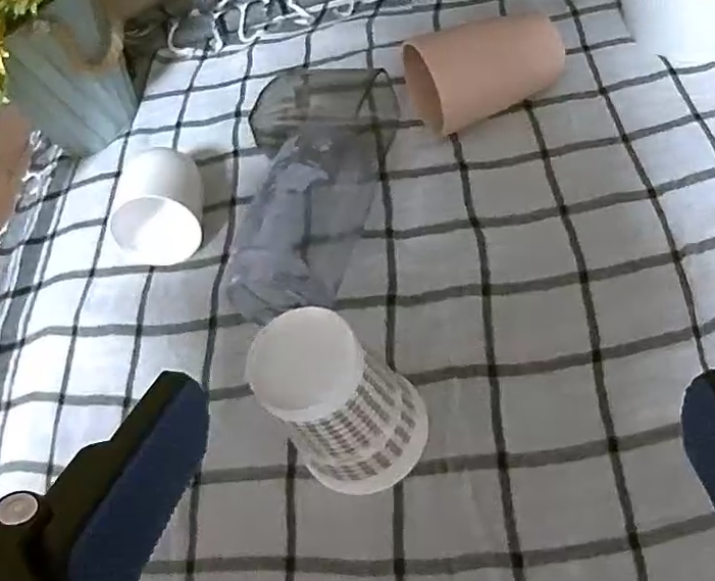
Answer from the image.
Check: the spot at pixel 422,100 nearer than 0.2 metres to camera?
no

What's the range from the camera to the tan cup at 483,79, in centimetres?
40.1 centimetres

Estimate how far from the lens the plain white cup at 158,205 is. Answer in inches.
16.1 inches

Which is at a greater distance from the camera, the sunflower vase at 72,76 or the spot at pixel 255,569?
the sunflower vase at 72,76

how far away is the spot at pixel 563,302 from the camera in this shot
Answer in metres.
0.349 metres

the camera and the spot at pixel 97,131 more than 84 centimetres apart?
no

